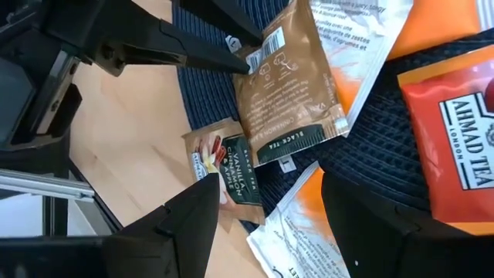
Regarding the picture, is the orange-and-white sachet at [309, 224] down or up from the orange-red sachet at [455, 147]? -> down
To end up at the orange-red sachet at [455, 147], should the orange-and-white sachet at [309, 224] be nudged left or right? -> right
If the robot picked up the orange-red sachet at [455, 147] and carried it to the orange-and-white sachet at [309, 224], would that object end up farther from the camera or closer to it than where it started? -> farther
